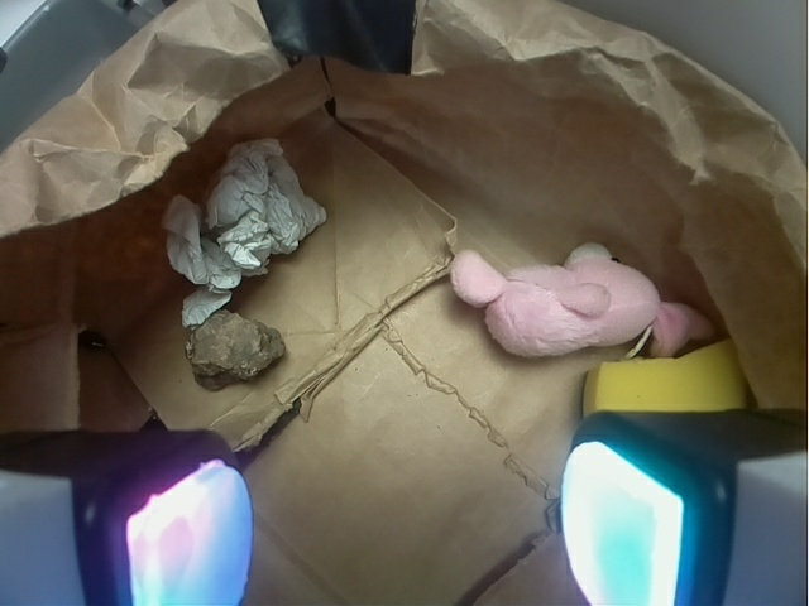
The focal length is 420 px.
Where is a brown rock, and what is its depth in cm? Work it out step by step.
Pixel: (234, 351)
Opposite edges: (212, 316), (252, 379)
Size in the image = sqrt((252 - 212)^2 + (379 - 316)^2) = 75 px
True size: about 2.8 cm
Distance from the camera = focal length * true size / size in the image = 420 * 2.8 / 75 = 15.7 cm
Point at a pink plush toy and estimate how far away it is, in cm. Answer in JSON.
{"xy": [569, 303], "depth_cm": 14.7}
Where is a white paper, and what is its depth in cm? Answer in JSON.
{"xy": [247, 216], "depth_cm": 15.5}
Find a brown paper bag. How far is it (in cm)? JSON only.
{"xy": [531, 75], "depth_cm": 10.7}
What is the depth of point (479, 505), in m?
0.168
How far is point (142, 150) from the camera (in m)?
0.098
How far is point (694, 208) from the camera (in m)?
0.123
